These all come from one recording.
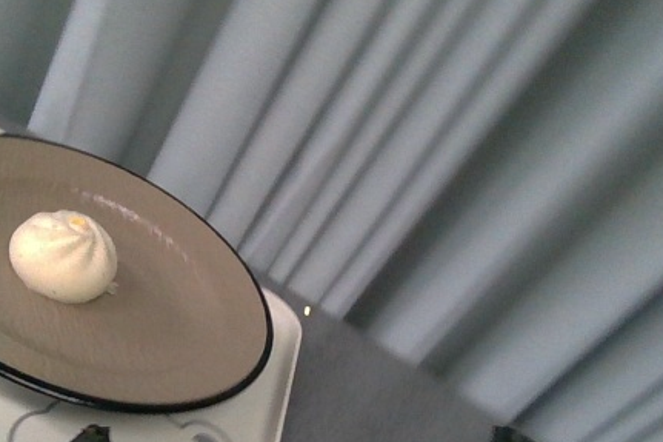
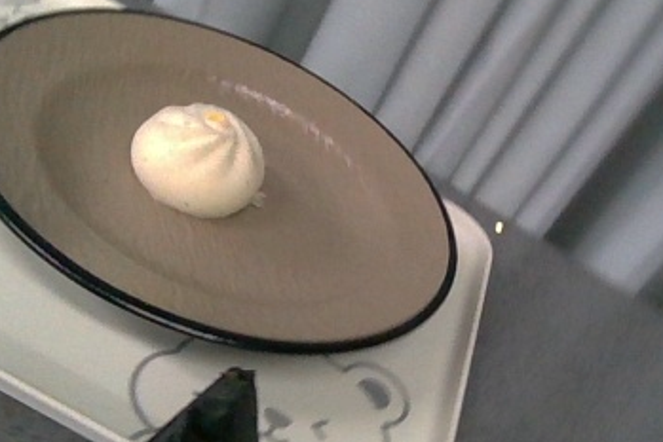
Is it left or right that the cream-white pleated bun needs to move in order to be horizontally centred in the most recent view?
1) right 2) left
1) right
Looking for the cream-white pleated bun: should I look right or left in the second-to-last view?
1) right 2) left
2) left
